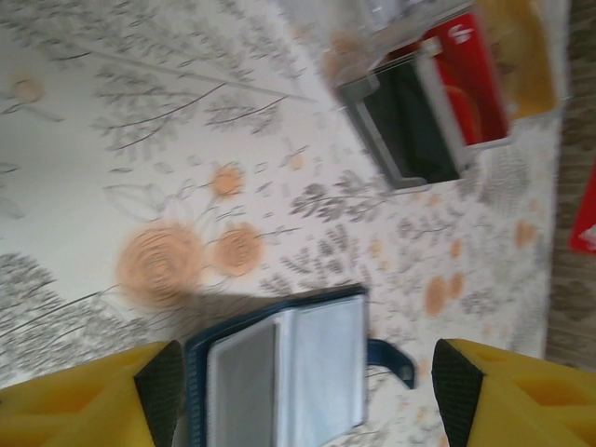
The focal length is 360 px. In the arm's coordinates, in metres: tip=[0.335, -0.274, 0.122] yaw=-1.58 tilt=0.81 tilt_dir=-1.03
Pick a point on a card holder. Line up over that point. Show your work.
Card holder: pixel (276, 372)
Where the gripper would land: (158, 288)
Offset right in the image ≈ 0.062 m
Offset up in the image ≈ -0.059 m
Image right, in the arm's axes = (cos(yaw), sin(yaw)) = (cos(-1.58), sin(-1.58)) = (-0.009, -1.000)
Image up, in the arm's axes = (-sin(yaw), cos(yaw)) = (1.000, -0.009)
Move = offset right * image right + offset up * image up = 0.062 * (-0.009, -1.000) + (-0.059) * (1.000, -0.009) = (-0.060, -0.061) m
Goal = tip + move = (0.335, -0.274) + (-0.060, -0.061) = (0.275, -0.335) m
Length of the move = sqrt((-0.060)^2 + (-0.061)^2) = 0.086 m
Lined up before moving (within 0.02 m)? 0.086 >= 0.02, so no
